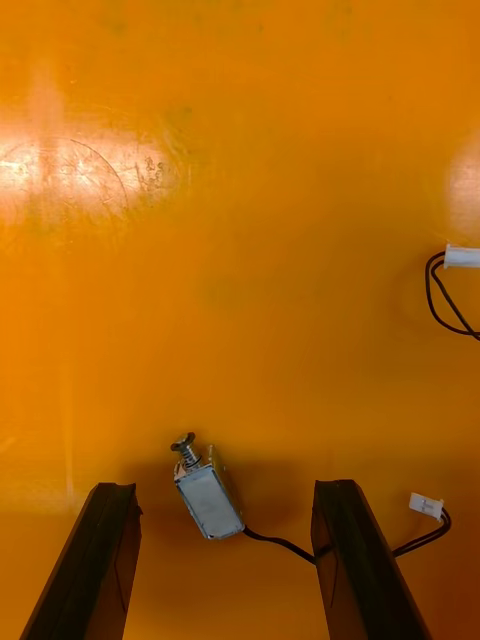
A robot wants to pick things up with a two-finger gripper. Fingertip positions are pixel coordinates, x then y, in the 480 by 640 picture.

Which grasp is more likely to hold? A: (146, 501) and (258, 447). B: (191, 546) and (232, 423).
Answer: A

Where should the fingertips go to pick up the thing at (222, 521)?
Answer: [[150, 508], [266, 458]]

